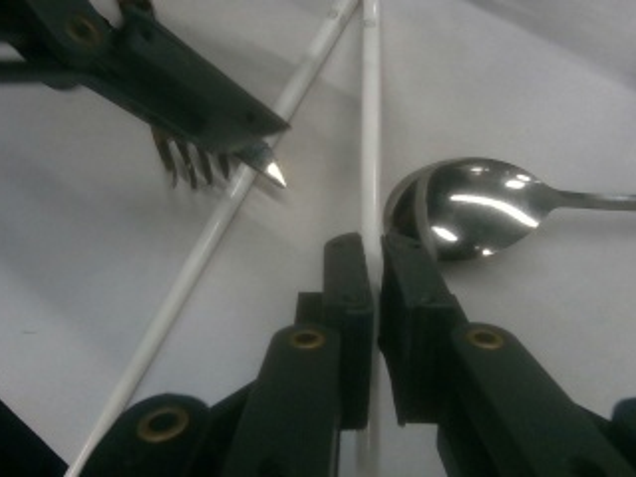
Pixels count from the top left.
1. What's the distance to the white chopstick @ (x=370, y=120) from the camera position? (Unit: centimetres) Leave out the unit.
16.2
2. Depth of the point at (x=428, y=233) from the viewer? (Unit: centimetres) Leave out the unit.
12.8
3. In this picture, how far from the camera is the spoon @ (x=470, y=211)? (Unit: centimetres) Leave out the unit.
12.7
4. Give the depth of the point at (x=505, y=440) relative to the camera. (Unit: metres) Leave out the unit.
0.046
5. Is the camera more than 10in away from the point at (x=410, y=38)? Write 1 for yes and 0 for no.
0
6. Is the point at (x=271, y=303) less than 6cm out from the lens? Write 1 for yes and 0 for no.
0
